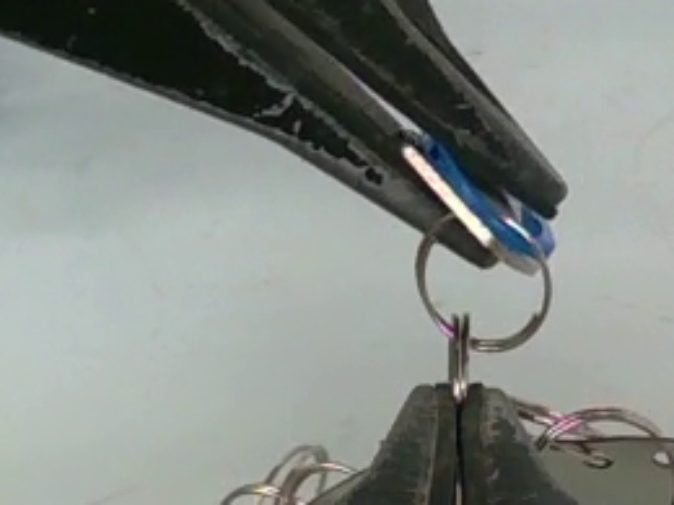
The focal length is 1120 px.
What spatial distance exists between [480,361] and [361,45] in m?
0.329

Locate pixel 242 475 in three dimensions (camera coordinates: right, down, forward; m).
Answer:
(-0.033, 0.081, 0.409)

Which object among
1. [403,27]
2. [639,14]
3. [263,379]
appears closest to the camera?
[403,27]

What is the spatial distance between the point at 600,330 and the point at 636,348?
17 mm

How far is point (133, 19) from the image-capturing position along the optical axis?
0.117 m

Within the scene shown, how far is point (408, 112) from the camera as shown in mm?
131

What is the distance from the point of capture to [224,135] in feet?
1.746

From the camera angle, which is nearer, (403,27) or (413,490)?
(413,490)

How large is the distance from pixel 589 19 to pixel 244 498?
337mm

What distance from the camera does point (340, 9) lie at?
0.123 meters

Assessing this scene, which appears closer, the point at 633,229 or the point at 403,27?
the point at 403,27

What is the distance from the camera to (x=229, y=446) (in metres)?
0.417

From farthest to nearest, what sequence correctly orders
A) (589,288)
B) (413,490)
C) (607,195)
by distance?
(607,195)
(589,288)
(413,490)

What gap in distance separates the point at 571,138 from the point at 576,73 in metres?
0.052

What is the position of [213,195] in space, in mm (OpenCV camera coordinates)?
(-53, -25, 506)

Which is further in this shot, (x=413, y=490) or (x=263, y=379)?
(x=263, y=379)

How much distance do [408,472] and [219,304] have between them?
0.360 metres

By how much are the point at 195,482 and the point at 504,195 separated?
28.9cm

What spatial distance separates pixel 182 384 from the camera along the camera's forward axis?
0.437m

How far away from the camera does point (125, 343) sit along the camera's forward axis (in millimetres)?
450

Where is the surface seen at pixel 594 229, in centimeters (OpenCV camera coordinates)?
(11.7, -1.0, 49.3)

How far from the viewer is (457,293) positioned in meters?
0.466

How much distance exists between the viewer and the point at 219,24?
12.0 centimetres
